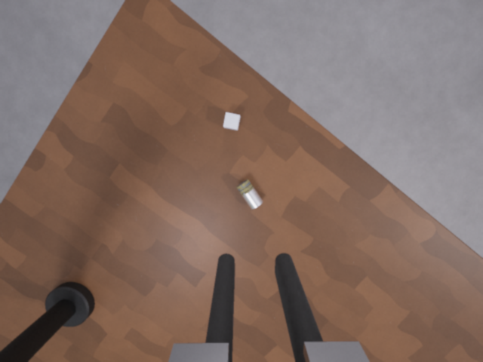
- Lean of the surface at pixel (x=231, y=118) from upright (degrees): 90
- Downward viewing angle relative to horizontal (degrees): 81
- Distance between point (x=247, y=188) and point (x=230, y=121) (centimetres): 12.1
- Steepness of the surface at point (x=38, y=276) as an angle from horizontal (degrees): 0
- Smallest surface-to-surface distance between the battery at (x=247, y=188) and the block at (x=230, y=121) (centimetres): 9.0
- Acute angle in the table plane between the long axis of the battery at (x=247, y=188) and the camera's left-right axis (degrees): 56
